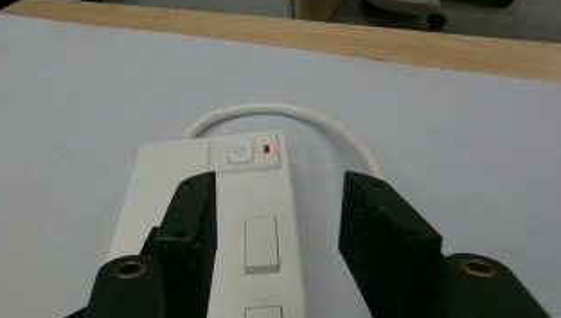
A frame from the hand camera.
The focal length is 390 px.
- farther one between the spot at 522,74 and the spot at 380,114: the spot at 522,74
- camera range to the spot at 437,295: 0.07 m
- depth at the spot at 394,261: 0.08 m
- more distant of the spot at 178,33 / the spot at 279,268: the spot at 178,33
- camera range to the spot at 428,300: 0.08 m
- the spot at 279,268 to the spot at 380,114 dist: 0.15 m
